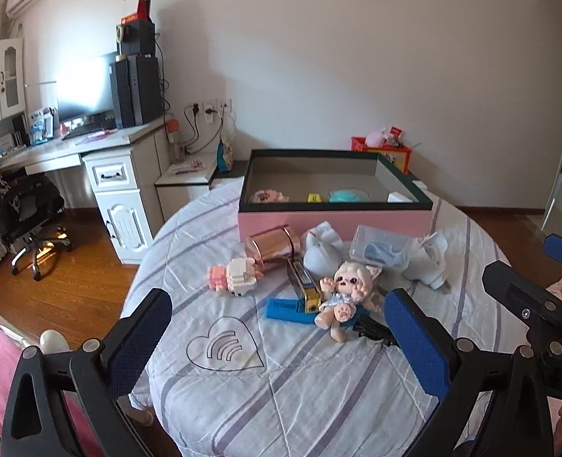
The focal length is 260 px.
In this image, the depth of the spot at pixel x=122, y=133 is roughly 0.972 metres.
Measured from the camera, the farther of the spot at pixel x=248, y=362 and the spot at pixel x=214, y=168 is the spot at pixel x=214, y=168.
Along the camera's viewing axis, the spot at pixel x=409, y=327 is 0.082 metres out.
